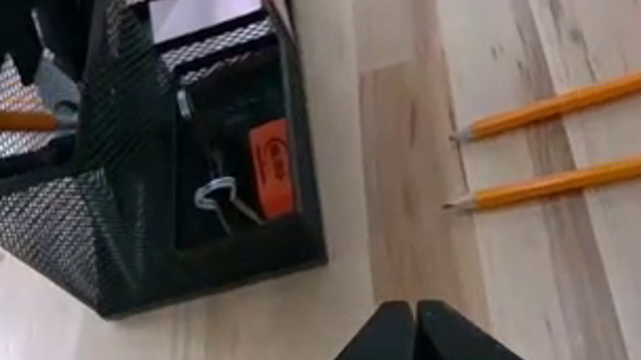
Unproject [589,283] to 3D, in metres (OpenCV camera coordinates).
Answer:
(0.099, 0.038, 0.244)

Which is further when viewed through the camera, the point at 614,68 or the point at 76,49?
the point at 614,68

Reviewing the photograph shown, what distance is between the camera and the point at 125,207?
258mm

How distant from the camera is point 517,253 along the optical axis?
0.853 ft

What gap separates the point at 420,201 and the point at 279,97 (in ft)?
0.318

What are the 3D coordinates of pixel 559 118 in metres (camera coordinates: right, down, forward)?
(0.102, -0.026, 0.288)

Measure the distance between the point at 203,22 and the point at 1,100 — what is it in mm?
141

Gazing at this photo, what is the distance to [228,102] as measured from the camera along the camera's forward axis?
34.9cm

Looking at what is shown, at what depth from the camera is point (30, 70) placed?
273 mm

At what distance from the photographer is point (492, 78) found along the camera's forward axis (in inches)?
12.27

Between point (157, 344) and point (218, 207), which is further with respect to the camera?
point (157, 344)

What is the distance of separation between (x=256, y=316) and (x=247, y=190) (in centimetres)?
6.1

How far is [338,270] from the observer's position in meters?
0.282

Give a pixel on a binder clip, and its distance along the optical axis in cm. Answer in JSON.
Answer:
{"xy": [220, 196], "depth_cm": 26.9}

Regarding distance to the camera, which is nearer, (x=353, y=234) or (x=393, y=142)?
(x=353, y=234)

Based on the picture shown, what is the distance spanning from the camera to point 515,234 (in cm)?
26.5

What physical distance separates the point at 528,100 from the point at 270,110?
0.402 feet

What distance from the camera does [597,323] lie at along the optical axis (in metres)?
0.235
